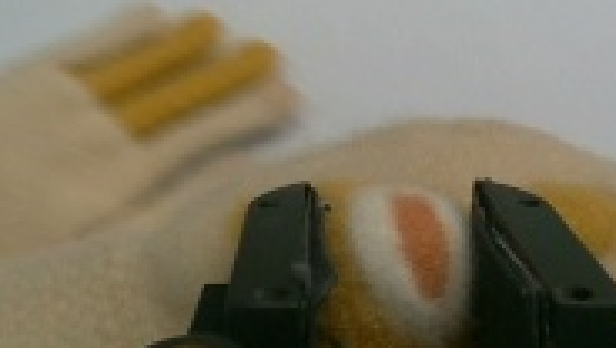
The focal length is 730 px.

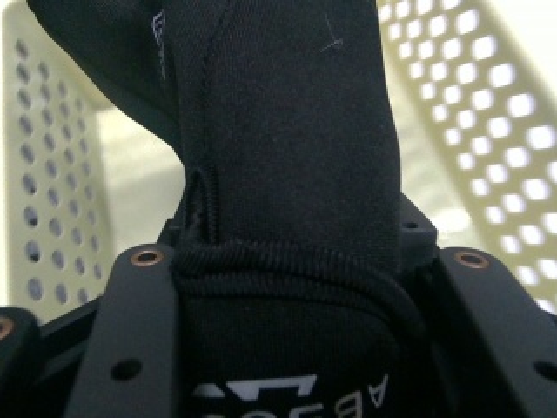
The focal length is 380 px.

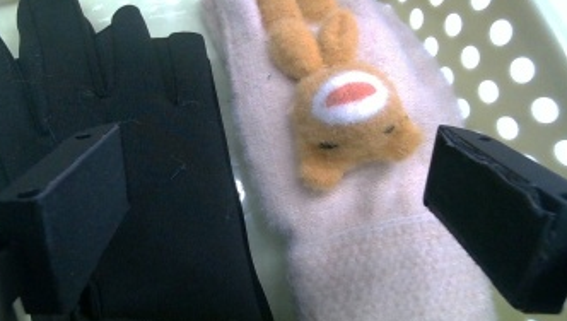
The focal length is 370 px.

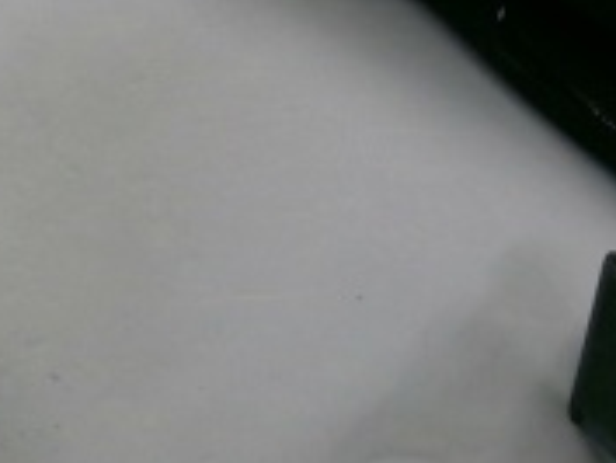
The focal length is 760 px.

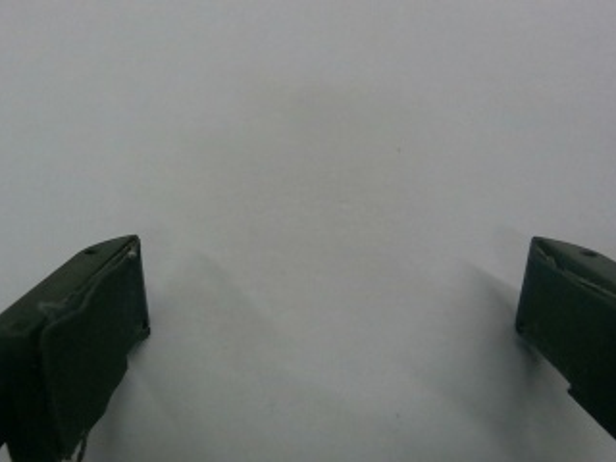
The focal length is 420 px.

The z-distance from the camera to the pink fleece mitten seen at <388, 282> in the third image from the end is 13.0 cm.
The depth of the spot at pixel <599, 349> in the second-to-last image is 8.8 cm.
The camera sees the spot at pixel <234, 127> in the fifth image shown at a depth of 12.6 cm.
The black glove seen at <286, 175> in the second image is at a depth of 6.9 cm.
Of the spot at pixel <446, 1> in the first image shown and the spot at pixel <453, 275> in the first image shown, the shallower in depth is the spot at pixel <453, 275> in the first image shown.
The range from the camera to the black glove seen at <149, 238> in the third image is 12.7 cm.
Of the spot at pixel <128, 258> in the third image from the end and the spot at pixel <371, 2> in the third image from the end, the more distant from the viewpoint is the spot at pixel <371, 2> in the third image from the end.
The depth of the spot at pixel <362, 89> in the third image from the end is 11.9 cm.
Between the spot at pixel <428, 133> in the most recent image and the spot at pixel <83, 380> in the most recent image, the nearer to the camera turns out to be the spot at pixel <83, 380> in the most recent image.
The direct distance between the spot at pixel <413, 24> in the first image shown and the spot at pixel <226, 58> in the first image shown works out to 8.4 cm.
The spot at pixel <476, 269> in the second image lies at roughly 7.6 cm from the camera.
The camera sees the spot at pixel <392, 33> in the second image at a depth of 22.5 cm.
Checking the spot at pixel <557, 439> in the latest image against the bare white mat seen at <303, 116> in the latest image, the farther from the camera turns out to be the bare white mat seen at <303, 116> in the latest image.
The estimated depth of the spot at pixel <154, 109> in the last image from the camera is 12.9 cm.
